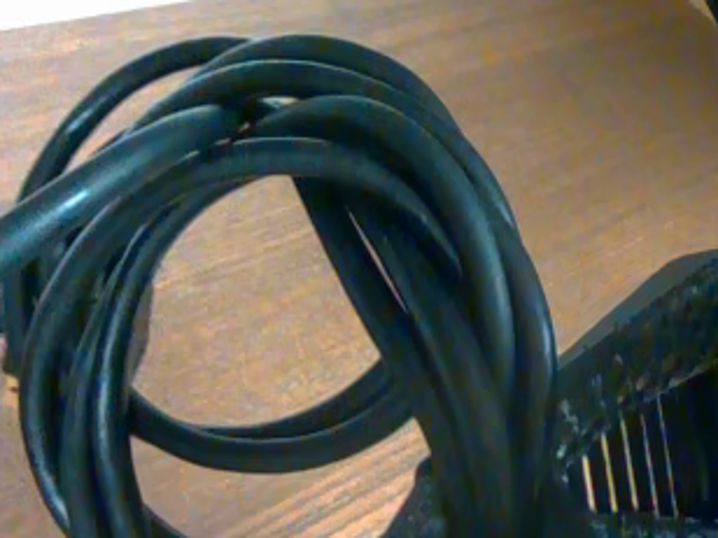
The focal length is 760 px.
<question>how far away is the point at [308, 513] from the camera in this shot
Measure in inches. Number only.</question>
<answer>15.5</answer>
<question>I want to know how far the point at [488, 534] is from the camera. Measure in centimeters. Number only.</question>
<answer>8.7</answer>
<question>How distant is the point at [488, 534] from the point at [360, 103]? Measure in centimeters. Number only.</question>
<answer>5.8</answer>
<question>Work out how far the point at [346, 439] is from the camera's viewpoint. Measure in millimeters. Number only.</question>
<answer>124</answer>
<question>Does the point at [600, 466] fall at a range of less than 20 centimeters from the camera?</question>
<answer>yes</answer>
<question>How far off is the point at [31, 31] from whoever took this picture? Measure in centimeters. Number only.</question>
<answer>56.7</answer>
